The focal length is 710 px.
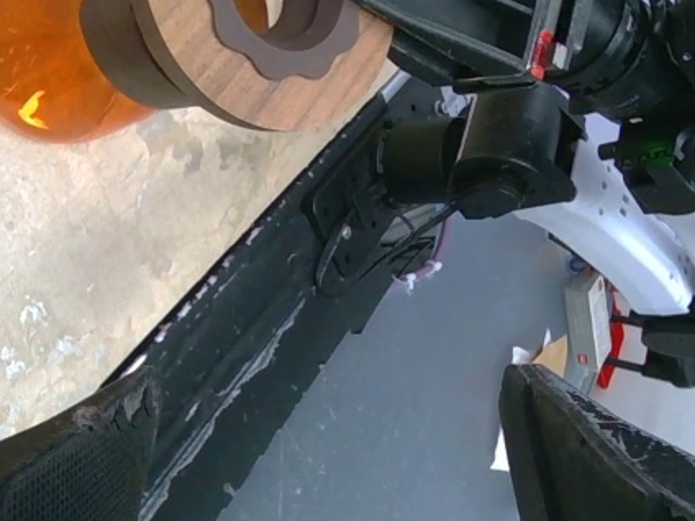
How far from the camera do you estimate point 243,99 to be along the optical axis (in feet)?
0.751

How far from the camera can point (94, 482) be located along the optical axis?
0.118 metres

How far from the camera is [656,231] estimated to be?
0.506 meters

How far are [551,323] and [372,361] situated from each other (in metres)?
0.378

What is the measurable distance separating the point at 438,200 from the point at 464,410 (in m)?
0.241

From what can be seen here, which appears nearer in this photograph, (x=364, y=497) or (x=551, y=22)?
(x=551, y=22)

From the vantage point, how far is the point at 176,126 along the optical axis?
388mm

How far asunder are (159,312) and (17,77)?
5.44 inches

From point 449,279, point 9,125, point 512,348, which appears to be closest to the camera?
point 9,125

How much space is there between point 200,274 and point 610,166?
11.05 inches

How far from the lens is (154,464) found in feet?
1.244

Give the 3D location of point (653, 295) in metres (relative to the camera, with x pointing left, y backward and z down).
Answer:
(-0.240, -0.540, 0.028)

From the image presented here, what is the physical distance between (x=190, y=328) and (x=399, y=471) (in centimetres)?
25.4

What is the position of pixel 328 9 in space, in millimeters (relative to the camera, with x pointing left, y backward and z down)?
(6, -249, -89)

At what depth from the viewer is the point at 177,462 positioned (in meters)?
0.388

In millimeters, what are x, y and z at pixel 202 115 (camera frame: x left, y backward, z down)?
(81, -402, -82)

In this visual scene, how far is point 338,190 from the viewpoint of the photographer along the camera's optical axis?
1.609ft

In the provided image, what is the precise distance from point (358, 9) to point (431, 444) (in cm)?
44.5

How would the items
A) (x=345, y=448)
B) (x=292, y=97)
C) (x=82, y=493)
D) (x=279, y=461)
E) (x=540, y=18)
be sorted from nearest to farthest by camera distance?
(x=82, y=493) < (x=292, y=97) < (x=540, y=18) < (x=279, y=461) < (x=345, y=448)

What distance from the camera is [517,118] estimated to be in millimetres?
433

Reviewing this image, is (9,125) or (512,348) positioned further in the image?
(512,348)

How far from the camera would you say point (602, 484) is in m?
0.101

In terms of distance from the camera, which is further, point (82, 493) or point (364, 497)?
point (364, 497)
